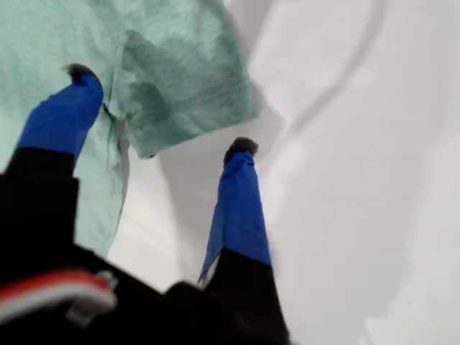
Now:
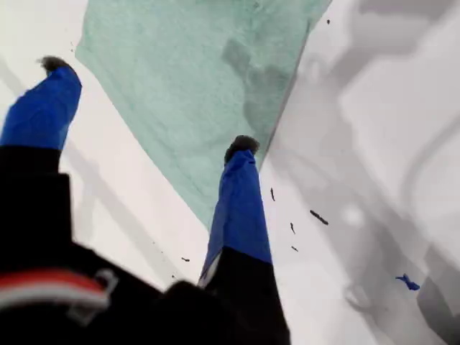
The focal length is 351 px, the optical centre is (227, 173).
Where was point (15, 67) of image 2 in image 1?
out of view
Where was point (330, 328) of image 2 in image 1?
out of view
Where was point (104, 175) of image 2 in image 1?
out of view
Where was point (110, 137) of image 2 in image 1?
out of view
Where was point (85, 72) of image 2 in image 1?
out of view
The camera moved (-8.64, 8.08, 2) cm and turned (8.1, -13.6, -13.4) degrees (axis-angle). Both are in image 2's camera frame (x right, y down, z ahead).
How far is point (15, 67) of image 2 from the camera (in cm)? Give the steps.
Same point in image 1: out of view, so can't triangulate
Estimated depth ≈ 47.0 cm
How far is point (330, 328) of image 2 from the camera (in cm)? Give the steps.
Same point in image 1: out of view, so can't triangulate
Estimated depth ≈ 28.6 cm
